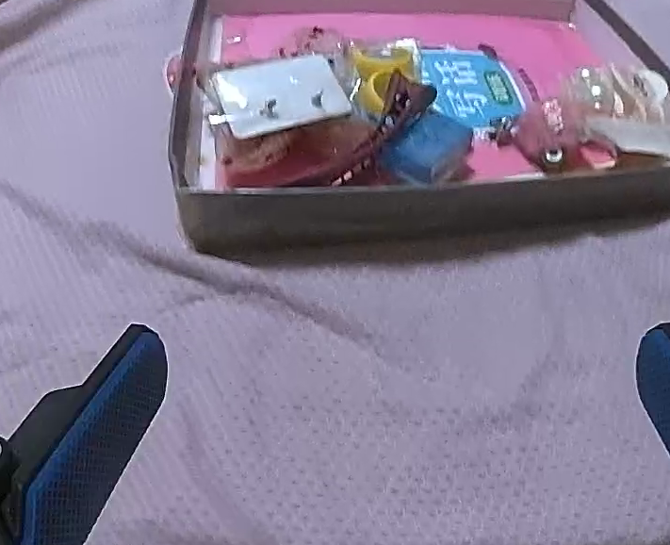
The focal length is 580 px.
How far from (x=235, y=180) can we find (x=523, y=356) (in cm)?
15.9

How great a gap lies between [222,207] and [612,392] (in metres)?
0.182

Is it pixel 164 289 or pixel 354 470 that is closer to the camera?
pixel 354 470

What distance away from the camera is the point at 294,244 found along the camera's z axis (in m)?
0.260

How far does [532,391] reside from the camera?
0.227m

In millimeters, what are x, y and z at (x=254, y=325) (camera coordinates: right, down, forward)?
(-33, 23, 240)

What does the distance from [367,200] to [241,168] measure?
0.210 feet

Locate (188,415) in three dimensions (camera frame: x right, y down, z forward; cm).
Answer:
(-5.6, 5.6, 21.5)

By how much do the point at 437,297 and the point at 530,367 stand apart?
51 millimetres

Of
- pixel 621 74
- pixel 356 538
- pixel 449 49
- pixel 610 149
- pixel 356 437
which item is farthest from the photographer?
pixel 449 49

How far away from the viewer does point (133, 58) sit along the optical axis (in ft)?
1.127

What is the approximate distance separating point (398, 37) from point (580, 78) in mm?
134

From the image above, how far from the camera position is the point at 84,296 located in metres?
0.240

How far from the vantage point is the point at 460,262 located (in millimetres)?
267

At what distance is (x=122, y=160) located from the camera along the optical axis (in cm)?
28.8

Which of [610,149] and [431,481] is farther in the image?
[610,149]

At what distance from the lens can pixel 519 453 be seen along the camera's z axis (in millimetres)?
211

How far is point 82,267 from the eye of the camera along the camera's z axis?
247 millimetres

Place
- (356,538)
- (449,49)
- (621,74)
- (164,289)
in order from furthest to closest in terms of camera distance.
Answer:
(449,49) → (621,74) → (164,289) → (356,538)

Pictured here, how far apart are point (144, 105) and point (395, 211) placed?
171 millimetres

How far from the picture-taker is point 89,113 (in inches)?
12.27

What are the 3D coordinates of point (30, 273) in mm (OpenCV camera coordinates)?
(-141, 6, 243)

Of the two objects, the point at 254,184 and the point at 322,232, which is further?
the point at 254,184
